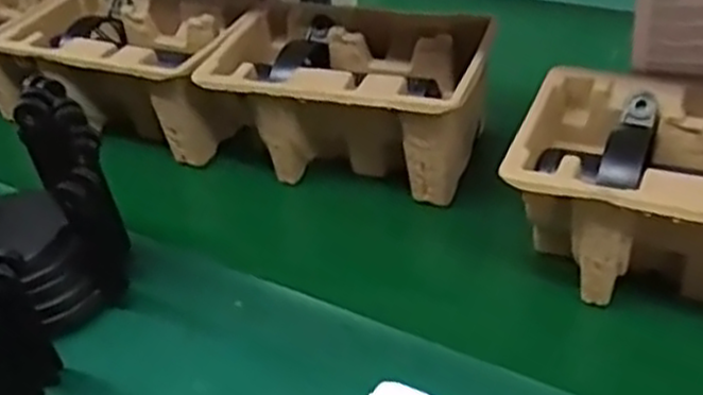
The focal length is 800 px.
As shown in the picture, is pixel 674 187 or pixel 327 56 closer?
pixel 674 187

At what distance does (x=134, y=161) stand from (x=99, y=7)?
20.1 centimetres

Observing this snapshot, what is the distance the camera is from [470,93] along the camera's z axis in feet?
1.97

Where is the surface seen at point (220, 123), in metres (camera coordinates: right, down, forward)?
(-0.124, -0.070, 0.751)

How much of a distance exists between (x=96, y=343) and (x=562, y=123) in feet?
1.23

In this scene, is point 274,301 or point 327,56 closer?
point 274,301

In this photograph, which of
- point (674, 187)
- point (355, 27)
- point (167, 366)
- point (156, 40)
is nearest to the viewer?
point (674, 187)

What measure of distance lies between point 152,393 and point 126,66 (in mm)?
290

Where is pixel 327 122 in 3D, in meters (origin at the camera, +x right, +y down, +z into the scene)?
(-0.020, -0.063, 0.663)

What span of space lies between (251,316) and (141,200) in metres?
0.22

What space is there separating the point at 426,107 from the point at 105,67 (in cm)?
28.7

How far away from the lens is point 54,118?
53.9 cm

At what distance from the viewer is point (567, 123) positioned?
591mm

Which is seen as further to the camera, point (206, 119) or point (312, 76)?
point (206, 119)

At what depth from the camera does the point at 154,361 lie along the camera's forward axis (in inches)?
21.70

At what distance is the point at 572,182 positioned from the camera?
0.49 meters

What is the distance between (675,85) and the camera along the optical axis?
561mm

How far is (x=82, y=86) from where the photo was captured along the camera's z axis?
29.10 inches

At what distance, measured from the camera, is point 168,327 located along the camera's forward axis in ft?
1.89

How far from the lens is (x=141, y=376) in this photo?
542 millimetres

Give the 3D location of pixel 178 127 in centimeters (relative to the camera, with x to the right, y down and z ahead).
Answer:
(-15.4, -6.2, 70.9)

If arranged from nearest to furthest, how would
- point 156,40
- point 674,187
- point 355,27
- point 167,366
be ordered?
point 674,187, point 167,366, point 355,27, point 156,40

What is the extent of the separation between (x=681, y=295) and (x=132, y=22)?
1.785ft
